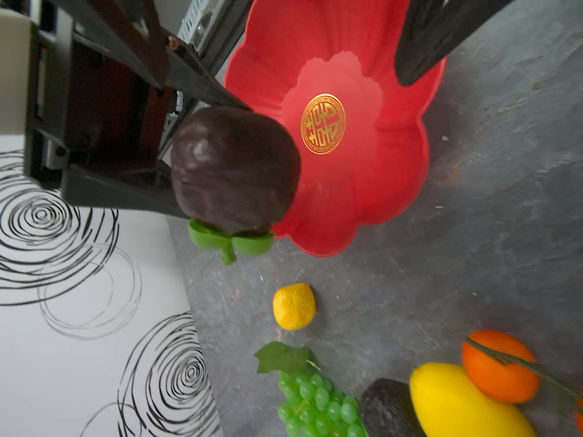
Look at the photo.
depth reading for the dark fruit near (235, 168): 9.0 cm
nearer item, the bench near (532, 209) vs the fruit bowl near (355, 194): the bench
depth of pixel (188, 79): 11.1 cm
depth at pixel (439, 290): 22.8 cm
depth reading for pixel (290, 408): 31.6 cm
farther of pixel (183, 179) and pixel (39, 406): pixel (39, 406)
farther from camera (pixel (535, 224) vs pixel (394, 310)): pixel (394, 310)
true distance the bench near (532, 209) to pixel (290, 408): 31.9 cm
